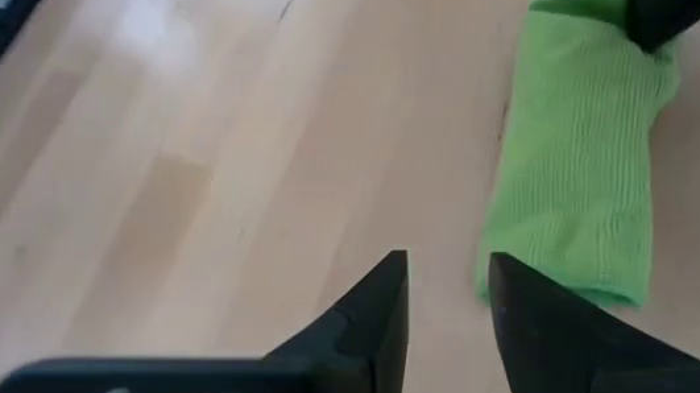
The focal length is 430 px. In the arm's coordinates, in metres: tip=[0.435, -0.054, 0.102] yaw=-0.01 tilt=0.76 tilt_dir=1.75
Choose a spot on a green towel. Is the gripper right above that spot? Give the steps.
Green towel: at (568, 220)
Spot straight below the gripper: (460, 329)
Gap right in the picture ≈ 0.050 m
Gap up in the picture ≈ 0.040 m
Picture right, in the arm's axes = (cos(yaw), sin(yaw)) = (cos(-0.01), sin(-0.01)) = (1.000, -0.010)
Picture up, in the arm's axes = (-sin(yaw), cos(yaw)) = (0.010, 1.000)
Move = gap right × picture right + gap up × picture up = 0.050 × (1.000, -0.010) + 0.040 × (0.010, 1.000) = (0.050, 0.040) m
New position = tip + move = (0.435, -0.054) + (0.050, 0.040) = (0.485, -0.014) m
Length of the move = √(0.050² + 0.040²) = 0.064 m
Lined up (within 0.02 m)? 0.064 ≥ 0.02, so no
